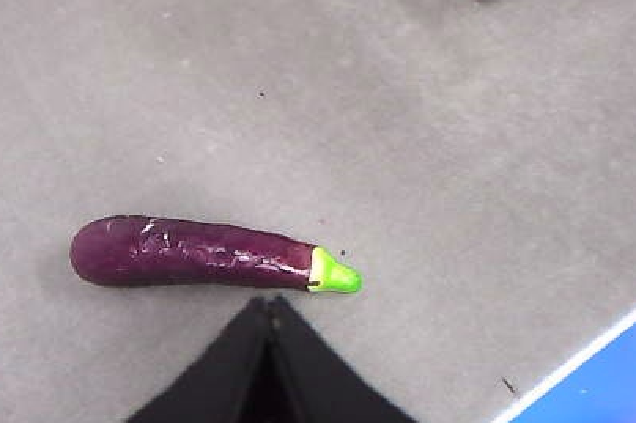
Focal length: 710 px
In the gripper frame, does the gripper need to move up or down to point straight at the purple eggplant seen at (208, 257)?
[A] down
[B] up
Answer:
A
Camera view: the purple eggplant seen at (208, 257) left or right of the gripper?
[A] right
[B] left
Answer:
B
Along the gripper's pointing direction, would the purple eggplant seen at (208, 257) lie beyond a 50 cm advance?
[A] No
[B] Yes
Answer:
A
